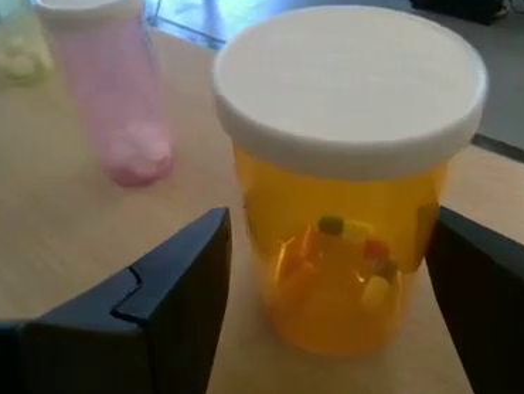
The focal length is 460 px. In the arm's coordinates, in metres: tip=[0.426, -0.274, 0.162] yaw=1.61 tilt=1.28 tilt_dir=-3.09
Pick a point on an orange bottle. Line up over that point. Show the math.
Orange bottle: at (344, 231)
Going straight down, the gripper lands at: (336, 225)
Error right in the image ≈ -0.001 m
Error up in the image ≈ -0.023 m
Image right, in the arm's axes = (cos(yaw), sin(yaw)) = (cos(1.61), sin(1.61)) = (-0.039, 0.999)
Image up, in the arm's axes = (-sin(yaw), cos(yaw)) = (-0.999, -0.039)
Move = error right × image right + error up × image up = -0.001 × (-0.039, 0.999) + (-0.023) × (-0.999, -0.039) = (0.023, 0.000) m
Goal = tip + move = (0.426, -0.274) + (0.023, 0.000) = (0.449, -0.274) m
Length of the move = √(0.023² + 0.000²) = 0.023 m
Lined up already (within 0.02 m)? 0.023 ≥ 0.02, so no
